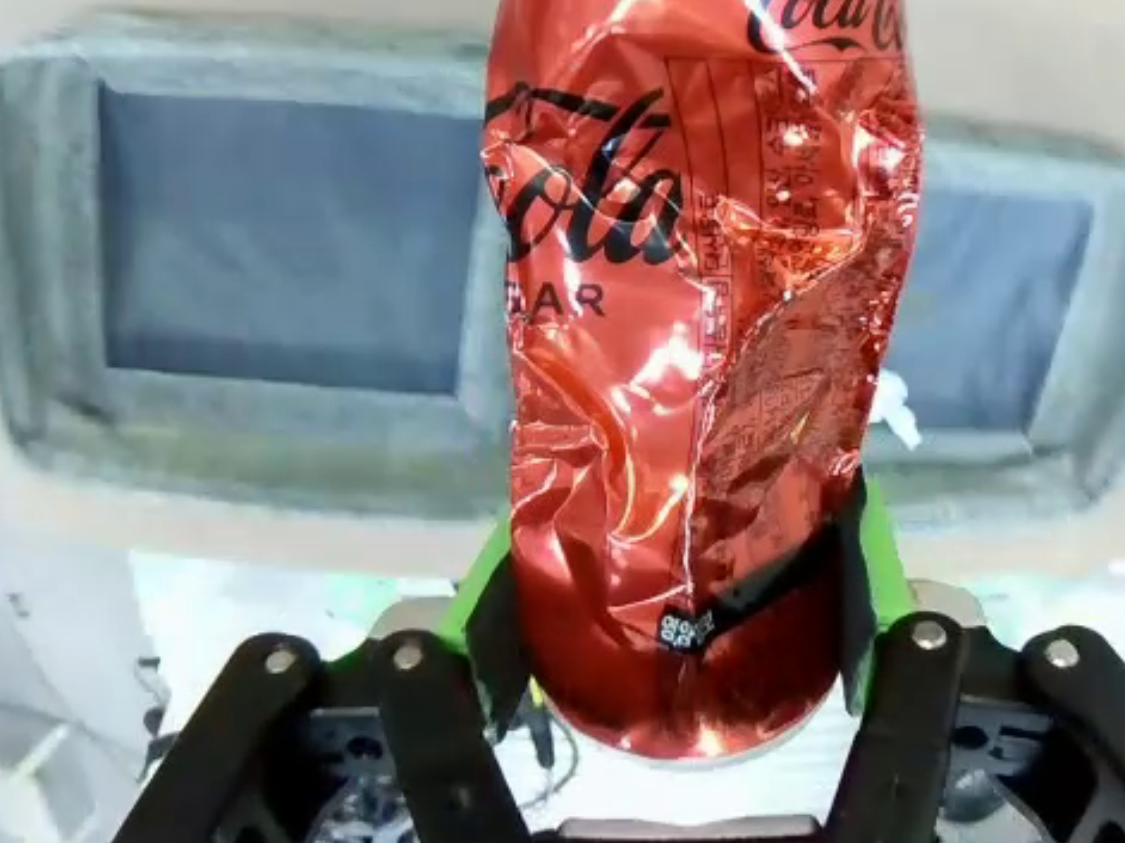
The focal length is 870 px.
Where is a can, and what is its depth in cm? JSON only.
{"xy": [703, 316], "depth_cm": 10.1}
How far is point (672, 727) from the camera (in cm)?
11.6
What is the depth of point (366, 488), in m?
0.420
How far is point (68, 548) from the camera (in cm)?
146.1
